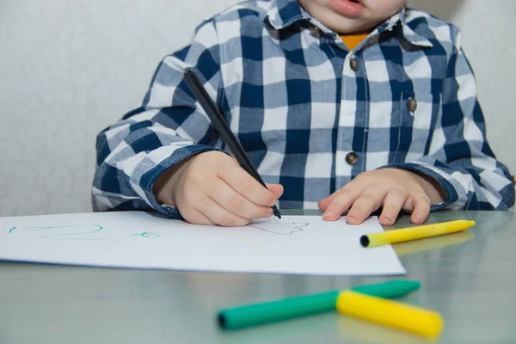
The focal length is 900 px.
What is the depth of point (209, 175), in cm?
79.9
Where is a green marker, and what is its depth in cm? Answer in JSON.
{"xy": [305, 304], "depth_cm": 52.2}
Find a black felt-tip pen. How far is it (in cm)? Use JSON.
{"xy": [223, 126], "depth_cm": 75.3}
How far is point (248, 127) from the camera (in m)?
1.06
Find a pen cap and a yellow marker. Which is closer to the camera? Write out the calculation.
Pen cap: pixel (390, 313), depth ≈ 50.7 cm
Yellow marker: pixel (414, 233), depth ≈ 71.3 cm
Compare the depths: 50.7 < 71.3
Answer: pen cap
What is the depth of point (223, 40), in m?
1.07
